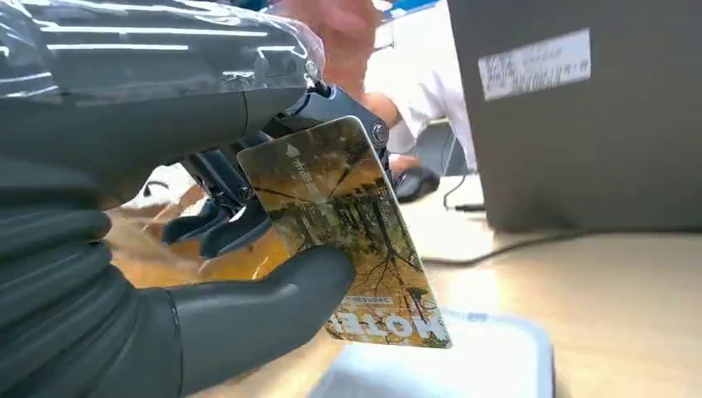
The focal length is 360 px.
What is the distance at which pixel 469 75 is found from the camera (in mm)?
282

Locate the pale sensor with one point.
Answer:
[463,365]

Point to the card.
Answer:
[348, 228]

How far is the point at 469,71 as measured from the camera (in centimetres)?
28.1
